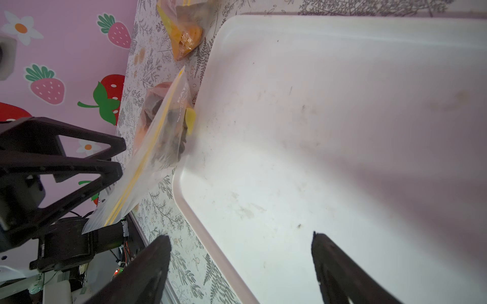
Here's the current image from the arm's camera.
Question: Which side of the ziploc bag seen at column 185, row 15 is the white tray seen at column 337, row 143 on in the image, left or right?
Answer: right

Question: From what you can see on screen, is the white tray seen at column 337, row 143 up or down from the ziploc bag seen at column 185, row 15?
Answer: down

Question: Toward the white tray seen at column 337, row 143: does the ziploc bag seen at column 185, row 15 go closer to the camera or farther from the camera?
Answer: closer

